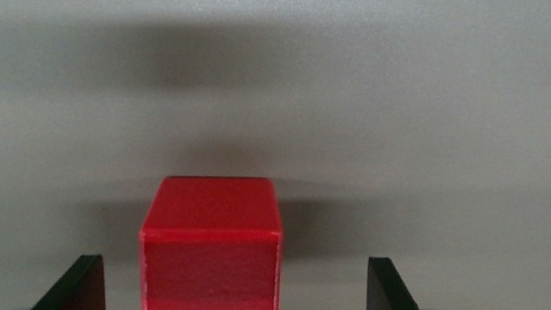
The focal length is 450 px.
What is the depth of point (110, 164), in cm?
20.3
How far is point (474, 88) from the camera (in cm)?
20.4
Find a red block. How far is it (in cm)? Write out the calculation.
Location: (211, 231)
Endpoints: (141, 263), (279, 263)
Size in pixels = 279 - 141 = 138 px
True size: about 5.1 cm
Depth = focal length * true size / size in pixels = 450 * 5.1 / 138 = 16.6 cm
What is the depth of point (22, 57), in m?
0.189
